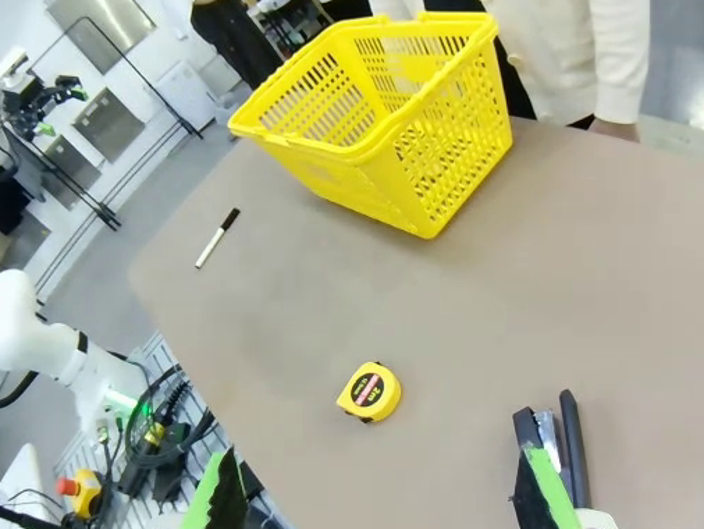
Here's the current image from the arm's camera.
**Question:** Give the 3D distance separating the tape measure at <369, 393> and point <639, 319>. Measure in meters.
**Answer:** 0.280 m

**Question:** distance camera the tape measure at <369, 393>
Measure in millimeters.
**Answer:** 509 mm

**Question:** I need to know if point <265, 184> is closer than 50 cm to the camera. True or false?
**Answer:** False

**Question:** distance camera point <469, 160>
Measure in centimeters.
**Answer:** 59.4 cm

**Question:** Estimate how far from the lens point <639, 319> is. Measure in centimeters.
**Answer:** 41.9 cm

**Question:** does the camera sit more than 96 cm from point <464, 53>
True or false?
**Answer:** False

